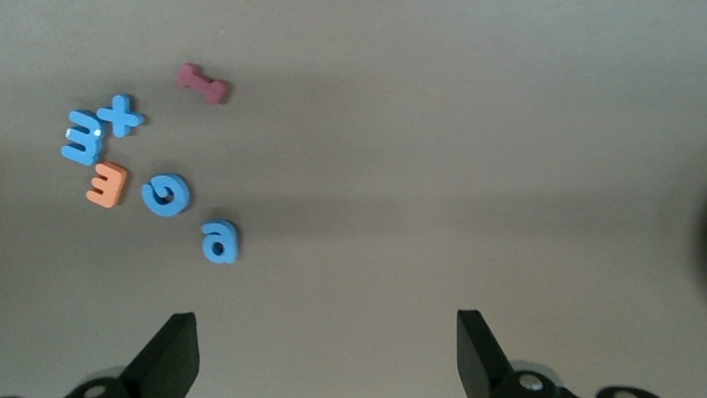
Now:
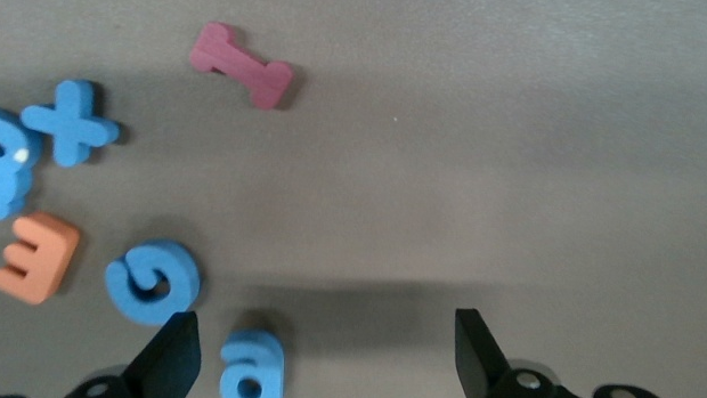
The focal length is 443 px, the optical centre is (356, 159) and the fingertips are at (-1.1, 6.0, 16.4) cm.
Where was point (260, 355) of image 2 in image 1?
[222, 230]
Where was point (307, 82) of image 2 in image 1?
[234, 89]
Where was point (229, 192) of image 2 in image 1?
[200, 146]
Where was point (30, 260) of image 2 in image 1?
[104, 185]
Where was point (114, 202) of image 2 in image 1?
[143, 154]
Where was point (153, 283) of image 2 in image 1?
[165, 194]
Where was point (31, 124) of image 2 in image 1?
[101, 117]
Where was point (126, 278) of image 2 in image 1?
[151, 192]
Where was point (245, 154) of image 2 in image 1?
[206, 127]
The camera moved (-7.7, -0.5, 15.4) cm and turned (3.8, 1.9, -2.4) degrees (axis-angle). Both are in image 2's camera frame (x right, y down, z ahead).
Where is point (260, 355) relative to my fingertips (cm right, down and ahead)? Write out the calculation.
Match in image 1: (222, 230)
Lens distortion: small
With the camera's turn undone = (222, 230) rotated by (-3.8, -1.9, 2.4) degrees = (200, 255)
Shift in y = 255 - 355 = -100 px
Pixels from centre = 255 - 159 = 96 px
Depth = (focal length · move down - pixels from centre · move ahead) / shift = (443 · (-0.5) - 96 · 15.4) / (-100) = (-221.5 - 1478.4) / (-100) = -1699.9 / (-100) = 17.0 cm
Right of the camera = (x - centre x) · depth / focal length = (260 - 356) · 17.0 / 443 = -3.7 cm
Down from the camera = (y - centre y) · depth / focal length = (355 - 159) · 17.0 / 443 = 7.5 cm
Offset = (right, down, depth) - fingertips = (-3.7, 7.5, 17.0) - (-1.1, 6.0, 16.4) = (-2.6, 1.5, 0.6) cm
Would the fingertips close on that exact spot? maybe
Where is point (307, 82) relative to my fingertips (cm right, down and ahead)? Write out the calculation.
Match in image 1: (234, 89)
Lens distortion: small
With the camera's turn undone = (234, 89) rotated by (-3.8, -1.9, 2.4) degrees = (222, 113)
Shift in x = 222 - 307 = -85 px
Pixels from centre = 222 - 356 = -134 px
Depth = (focal length · move right - pixels from centre · move ahead) / shift = (443 · (-7.7) - (-134) · 15.4) / (-85) = (-3411.1 - (-2063.6)) / (-85) = -1347.5 / (-85) = 15.9 cm
Right of the camera = (x - centre x) · depth / focal length = (307 - 356) · 15.9 / 443 = -1.8 cm
Down from the camera = (y - centre y) · depth / focal length = (82 - 159) · 15.9 / 443 = -2.8 cm
Offset = (right, down, depth) - fingertips = (-1.8, -2.8, 15.9) - (-1.1, 6.0, 16.4) = (-0.7, -8.8, -0.5) cm
Would the fingertips close on that exact spot? no
